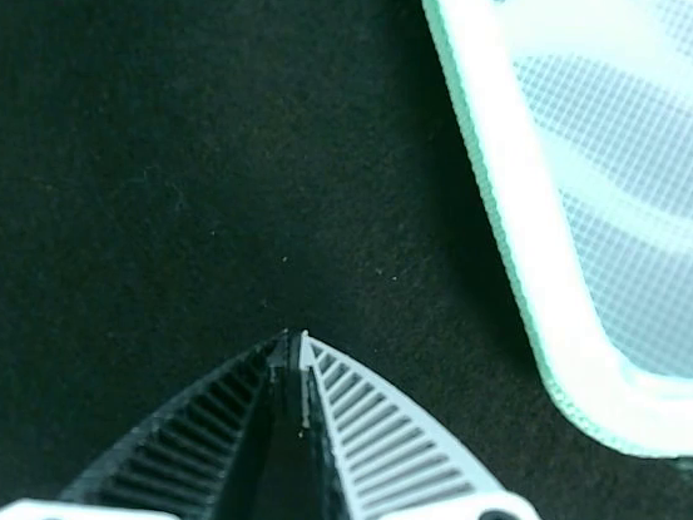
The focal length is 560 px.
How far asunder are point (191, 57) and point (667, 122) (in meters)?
0.127

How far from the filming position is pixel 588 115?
0.140 metres

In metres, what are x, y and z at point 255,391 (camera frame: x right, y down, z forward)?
(-0.018, 0.026, 0.112)

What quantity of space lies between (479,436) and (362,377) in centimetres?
4.4

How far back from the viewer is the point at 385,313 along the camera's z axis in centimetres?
14.6

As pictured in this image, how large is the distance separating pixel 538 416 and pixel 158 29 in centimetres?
14.9

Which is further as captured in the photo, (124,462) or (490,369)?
(490,369)

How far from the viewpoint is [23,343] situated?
16.3cm

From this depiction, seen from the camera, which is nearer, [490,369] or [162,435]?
[162,435]

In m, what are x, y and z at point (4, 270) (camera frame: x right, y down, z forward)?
(-0.100, 0.003, 0.167)

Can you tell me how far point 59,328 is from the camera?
16.2 cm

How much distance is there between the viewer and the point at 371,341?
0.478ft

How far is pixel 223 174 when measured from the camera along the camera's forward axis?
0.518 ft

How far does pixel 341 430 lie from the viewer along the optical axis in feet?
0.327

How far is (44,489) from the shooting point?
0.157 m

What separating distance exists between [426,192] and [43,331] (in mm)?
115

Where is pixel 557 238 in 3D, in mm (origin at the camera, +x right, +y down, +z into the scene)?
(38, -4, 104)

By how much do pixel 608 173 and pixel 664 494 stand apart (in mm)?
76

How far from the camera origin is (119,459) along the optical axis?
87 mm

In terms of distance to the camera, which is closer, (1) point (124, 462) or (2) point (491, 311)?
(1) point (124, 462)

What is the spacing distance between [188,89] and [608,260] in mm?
121
